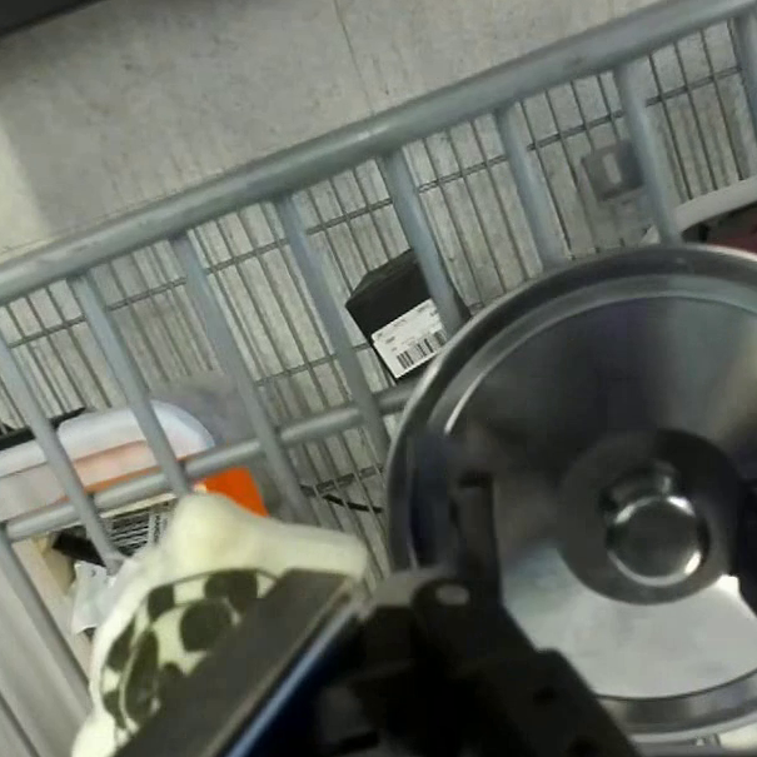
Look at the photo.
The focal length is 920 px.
To get to the round knob at (652, 518), does the lid at (675, 362) need to travel up or down in the frame?
(A) up
(B) down
Answer: B
Is the round knob at (652, 518) narrow enough for a 3 cm grip?
(A) Yes
(B) No
Answer: A
Picture the camera frozen in place: which way must the lid at (675, 362) move to reach the horizontal centre of the image?
(A) left
(B) right
Answer: A
Which way must the round knob at (652, 518) move to be centred horizontally in the photo, right or left?
(A) left
(B) right
Answer: A
